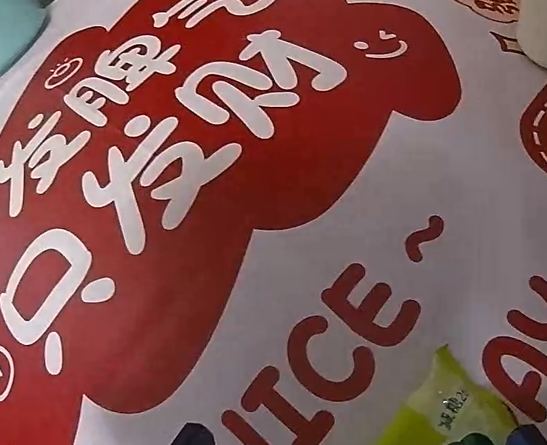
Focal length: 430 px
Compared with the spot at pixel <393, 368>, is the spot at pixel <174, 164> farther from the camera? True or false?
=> True.
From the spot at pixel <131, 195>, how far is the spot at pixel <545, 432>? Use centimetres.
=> 19.5 centimeters.
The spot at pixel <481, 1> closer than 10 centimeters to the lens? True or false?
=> False.
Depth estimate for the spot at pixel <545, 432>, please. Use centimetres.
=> 10.4 centimeters.
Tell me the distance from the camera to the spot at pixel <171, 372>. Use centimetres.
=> 14.5 centimeters.
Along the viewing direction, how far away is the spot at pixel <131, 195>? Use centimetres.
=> 19.2 centimeters.
